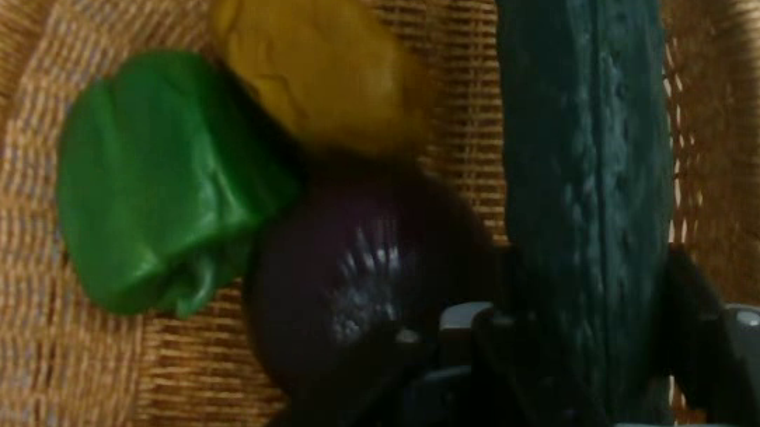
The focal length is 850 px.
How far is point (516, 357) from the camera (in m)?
0.121
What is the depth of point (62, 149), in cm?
28.5
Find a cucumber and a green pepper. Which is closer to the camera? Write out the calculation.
Cucumber: pixel (581, 30), depth ≈ 15.1 cm
Green pepper: pixel (175, 170), depth ≈ 26.5 cm
Comparison: 15.1 < 26.5
Closer: cucumber
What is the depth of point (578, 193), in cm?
14.9
